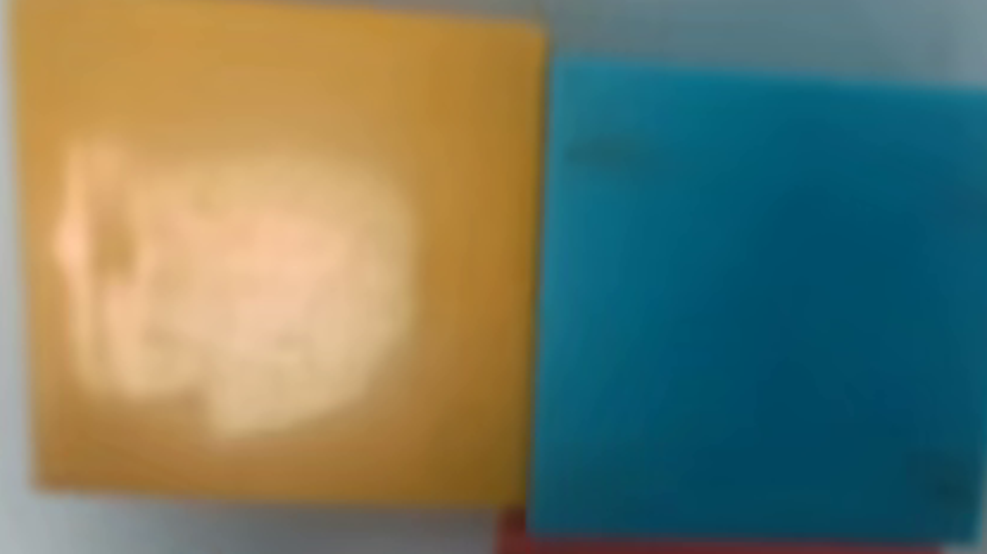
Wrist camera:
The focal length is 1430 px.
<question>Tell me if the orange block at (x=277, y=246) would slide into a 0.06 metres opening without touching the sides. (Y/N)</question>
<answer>Y</answer>
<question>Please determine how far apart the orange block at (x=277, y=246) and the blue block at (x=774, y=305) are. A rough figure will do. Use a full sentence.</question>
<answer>The distance of the orange block at (x=277, y=246) from the blue block at (x=774, y=305) is about 0.04 metres.</answer>
